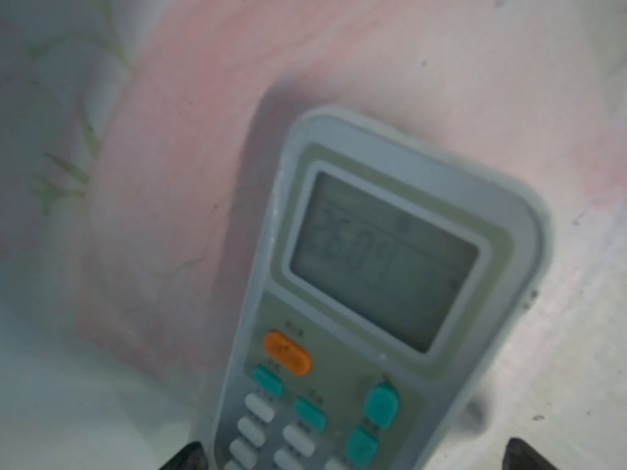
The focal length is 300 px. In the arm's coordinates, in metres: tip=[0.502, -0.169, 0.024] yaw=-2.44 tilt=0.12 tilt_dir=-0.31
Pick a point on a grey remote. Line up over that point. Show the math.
Grey remote: at (376, 310)
Where the gripper would land: (349, 454)
Error right in the image ≈ 0.006 m
Error up in the image ≈ 0.050 m
Image right, in the arm's axes = (cos(yaw), sin(yaw)) = (cos(-2.44), sin(-2.44)) = (-0.764, -0.645)
Image up, in the arm's axes = (-sin(yaw), cos(yaw)) = (0.645, -0.764)
Move = error right * image right + error up * image up = 0.006 * (-0.764, -0.645) + 0.050 * (0.645, -0.764) = (0.028, -0.042) m
Target = tip + move = (0.502, -0.169) + (0.028, -0.042) = (0.530, -0.211) m
Length of the move = sqrt(0.028^2 + (-0.042)^2) = 0.050 m
Lined up already (within 0.02 m)? 0.050 >= 0.02, so no
